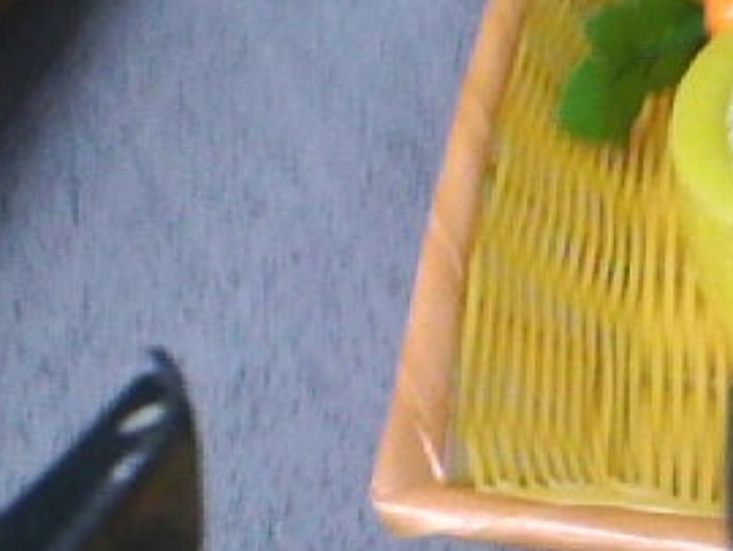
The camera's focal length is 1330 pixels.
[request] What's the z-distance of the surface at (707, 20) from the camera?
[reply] 41 centimeters, roughly.
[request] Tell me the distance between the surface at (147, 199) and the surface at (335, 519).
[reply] 15 centimeters
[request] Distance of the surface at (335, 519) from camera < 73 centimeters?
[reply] Yes
